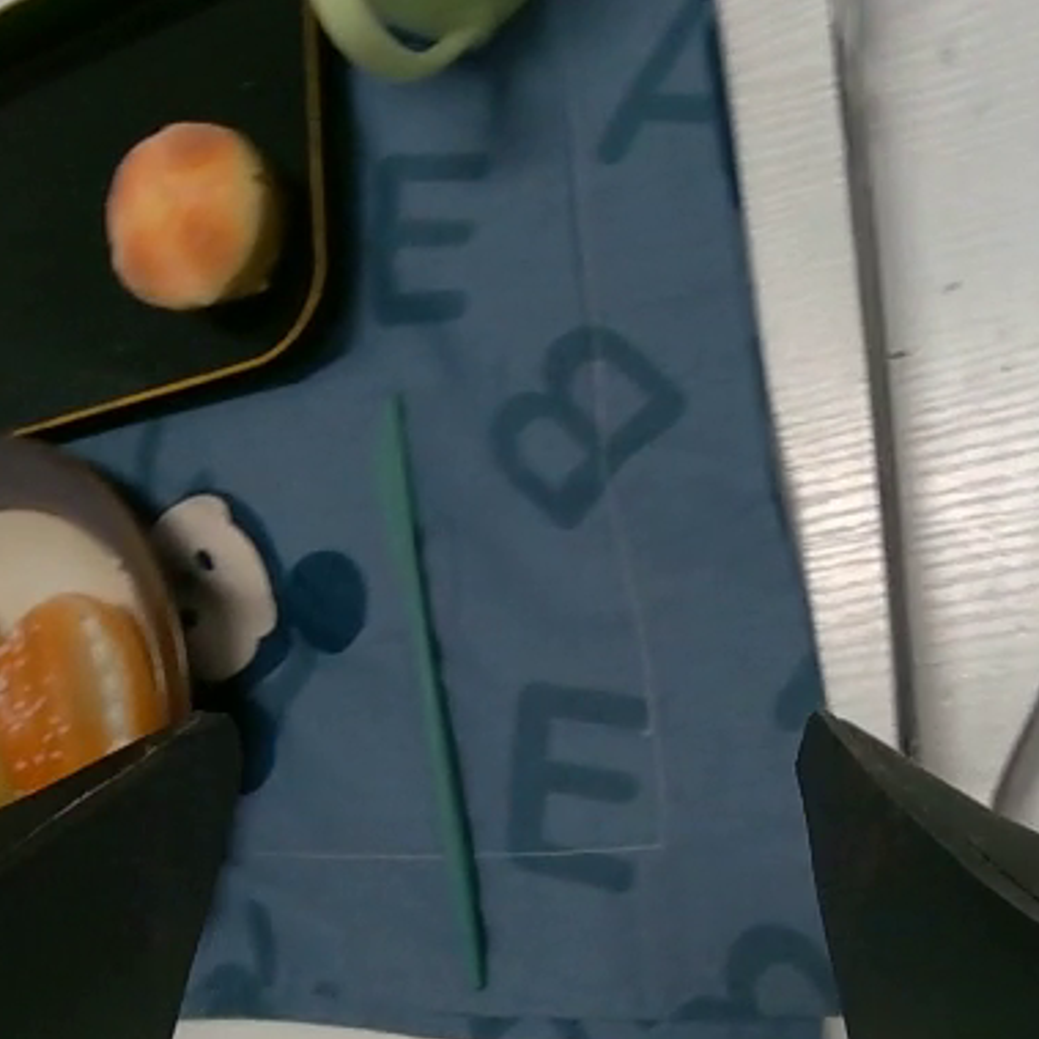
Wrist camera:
Would cropping away the right half of the photo leave the round bun at <193, 206> in it?

yes

Would the plate at <17, 519> mostly fit inside a crop of the image's left half?

yes

